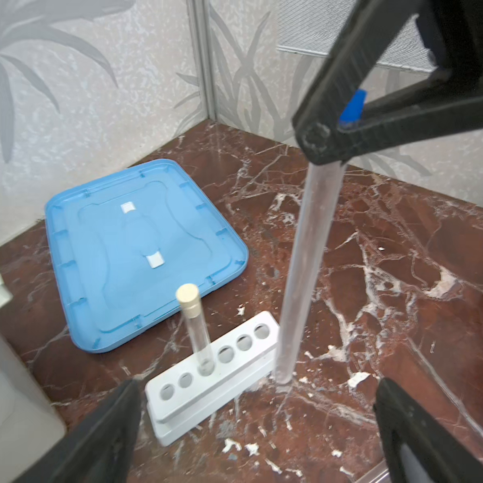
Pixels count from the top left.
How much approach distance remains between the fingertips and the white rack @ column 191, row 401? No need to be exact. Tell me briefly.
103 millimetres along the approach axis.
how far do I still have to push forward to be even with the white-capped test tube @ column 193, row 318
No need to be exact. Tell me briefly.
It's 97 millimetres.
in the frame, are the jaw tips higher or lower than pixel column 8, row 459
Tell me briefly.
The jaw tips are higher in the frame.
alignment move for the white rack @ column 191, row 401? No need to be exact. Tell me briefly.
Slide 61 millimetres left and 153 millimetres down.
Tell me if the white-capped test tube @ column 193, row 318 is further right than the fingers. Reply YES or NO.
NO.
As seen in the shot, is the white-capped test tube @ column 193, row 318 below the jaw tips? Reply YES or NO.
NO.
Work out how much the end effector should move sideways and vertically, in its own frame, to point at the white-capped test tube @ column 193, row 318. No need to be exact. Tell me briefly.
It's 47 millimetres left and 53 millimetres down.
